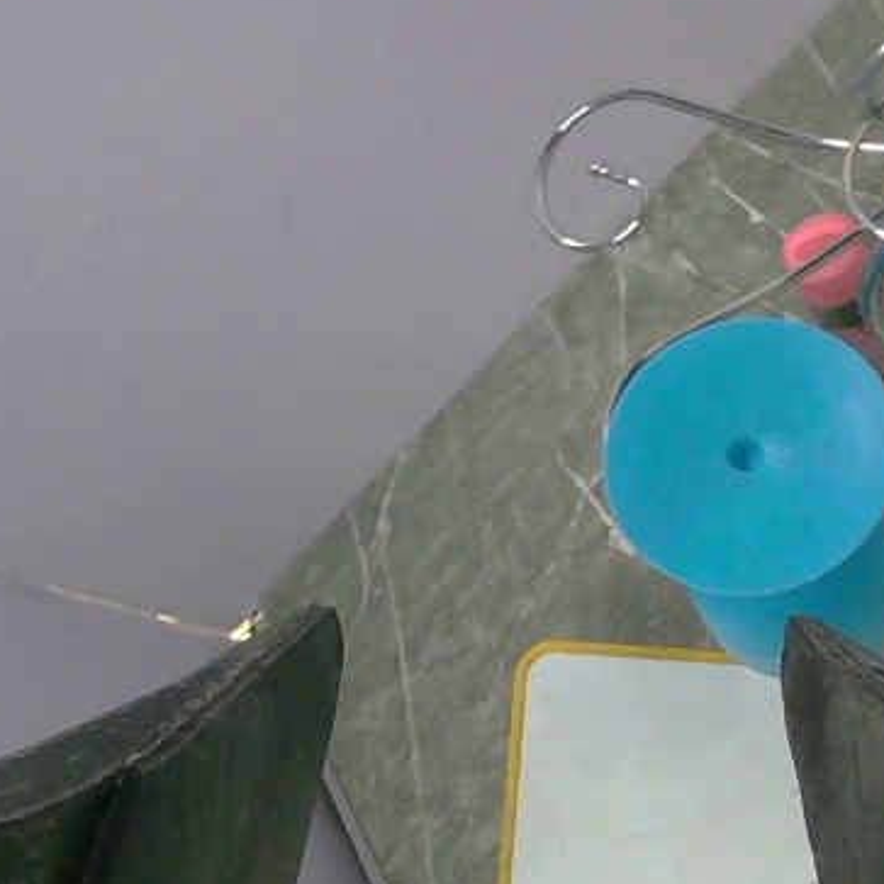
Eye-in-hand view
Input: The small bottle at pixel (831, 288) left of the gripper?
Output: nope
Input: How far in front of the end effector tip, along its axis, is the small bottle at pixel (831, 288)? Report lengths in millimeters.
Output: about 335 millimeters
